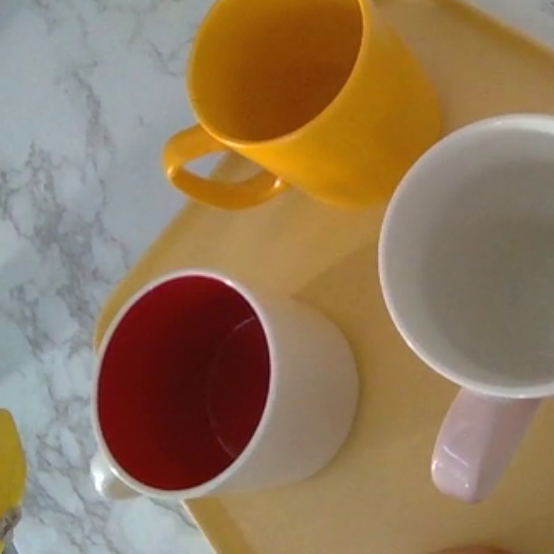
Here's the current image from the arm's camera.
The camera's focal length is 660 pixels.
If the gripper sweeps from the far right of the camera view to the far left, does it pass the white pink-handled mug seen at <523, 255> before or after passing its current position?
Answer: before
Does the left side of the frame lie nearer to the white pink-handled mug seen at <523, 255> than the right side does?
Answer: no
